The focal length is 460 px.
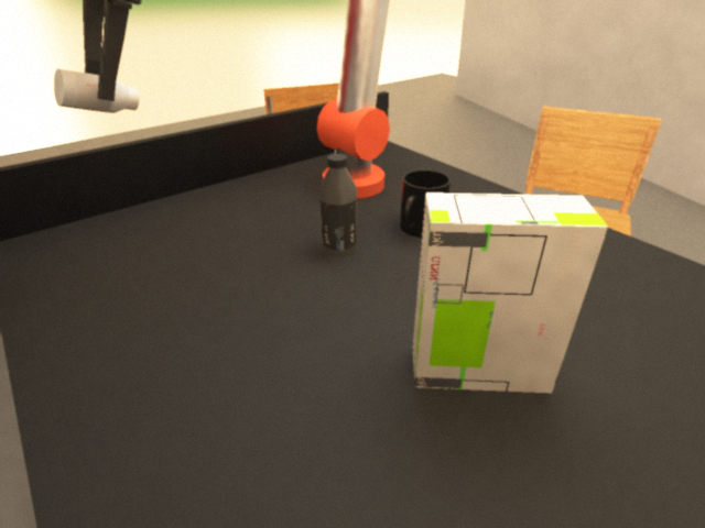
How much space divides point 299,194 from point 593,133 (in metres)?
1.40

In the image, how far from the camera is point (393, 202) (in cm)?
95.6

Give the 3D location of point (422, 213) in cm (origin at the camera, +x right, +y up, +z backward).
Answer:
(12.3, 8.8, -81.0)

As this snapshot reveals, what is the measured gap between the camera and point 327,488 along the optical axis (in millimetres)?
442

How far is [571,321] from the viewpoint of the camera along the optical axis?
476 millimetres

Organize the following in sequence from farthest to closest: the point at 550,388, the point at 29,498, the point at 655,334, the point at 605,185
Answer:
the point at 605,185 > the point at 655,334 > the point at 550,388 > the point at 29,498

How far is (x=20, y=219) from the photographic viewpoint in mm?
840

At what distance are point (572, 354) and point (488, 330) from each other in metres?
0.17

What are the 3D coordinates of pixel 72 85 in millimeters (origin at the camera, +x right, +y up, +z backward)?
(-340, 217, -560)

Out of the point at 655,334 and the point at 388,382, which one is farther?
the point at 655,334

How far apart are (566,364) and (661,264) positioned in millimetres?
328

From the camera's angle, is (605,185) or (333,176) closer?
(333,176)

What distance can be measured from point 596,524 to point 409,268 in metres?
0.43

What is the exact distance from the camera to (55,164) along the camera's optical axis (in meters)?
0.84

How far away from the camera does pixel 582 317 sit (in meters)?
0.65

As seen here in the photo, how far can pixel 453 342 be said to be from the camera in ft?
1.65

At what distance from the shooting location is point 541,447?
1.568 ft
